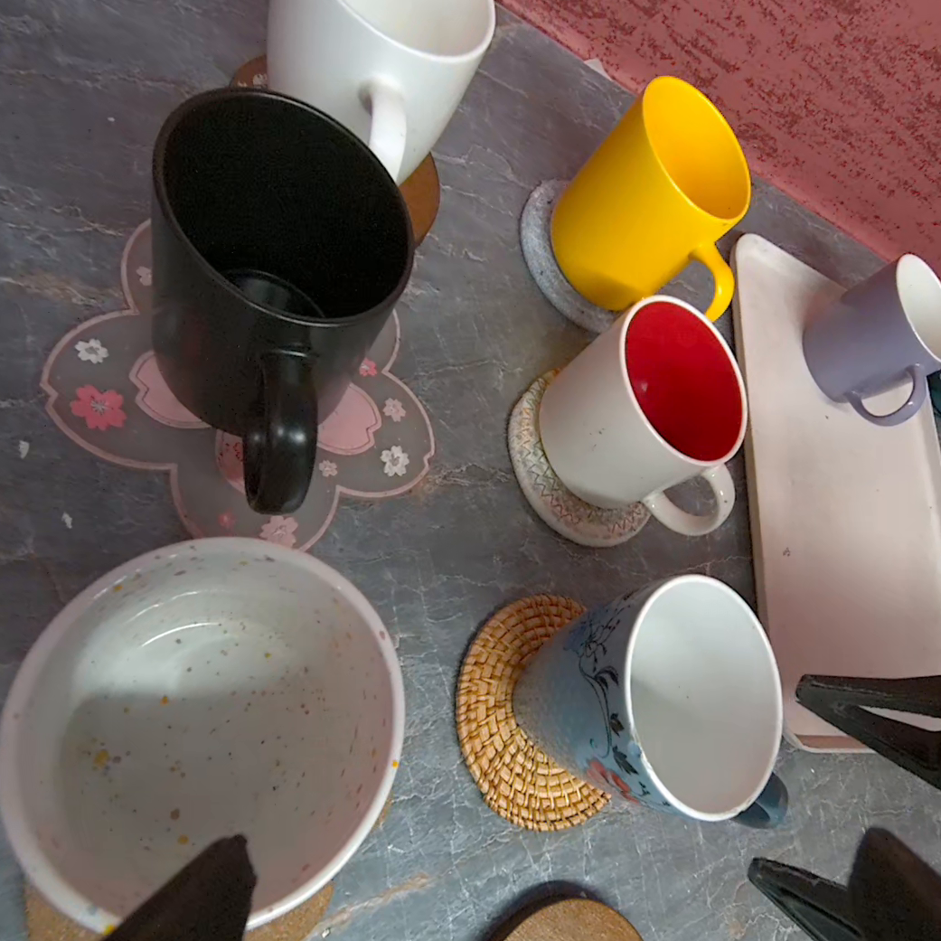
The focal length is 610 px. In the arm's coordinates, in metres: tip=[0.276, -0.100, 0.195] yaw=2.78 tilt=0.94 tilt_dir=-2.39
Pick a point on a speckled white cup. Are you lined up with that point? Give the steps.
Speckled white cup: pixel (197, 714)
Going straight down, the gripper lands at: (374, 822)
Gap right in the picture ≈ -0.042 m
Gap up in the picture ≈ 0.029 m
Picture right, in the arm's axes = (cos(yaw), sin(yaw)) = (cos(2.78), sin(2.78)) = (-0.935, 0.354)
Picture up, in the arm's axes = (-sin(yaw), cos(yaw)) = (-0.354, -0.935)
Move = gap right × picture right + gap up × picture up = -0.042 × (-0.935, 0.354) + 0.029 × (-0.354, -0.935) = (0.029, -0.042) m
Target = tip + move = (0.276, -0.100) + (0.029, -0.042) = (0.305, -0.142) m
Length of the move = √(0.029² + (-0.042)²) = 0.051 m
Lined up (within 0.02 m)? 0.051 ≥ 0.02, so no
